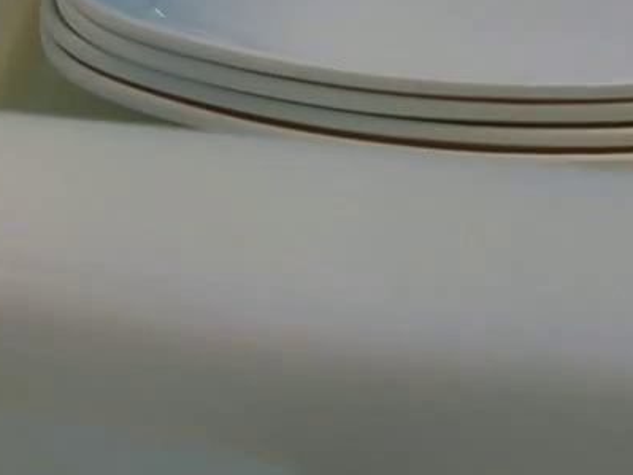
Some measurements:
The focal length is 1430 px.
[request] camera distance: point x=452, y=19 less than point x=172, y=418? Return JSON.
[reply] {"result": false}
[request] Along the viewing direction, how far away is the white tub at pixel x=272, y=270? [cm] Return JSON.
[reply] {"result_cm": 12.7}
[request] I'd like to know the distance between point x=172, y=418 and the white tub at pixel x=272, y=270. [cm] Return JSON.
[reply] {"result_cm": 1.6}
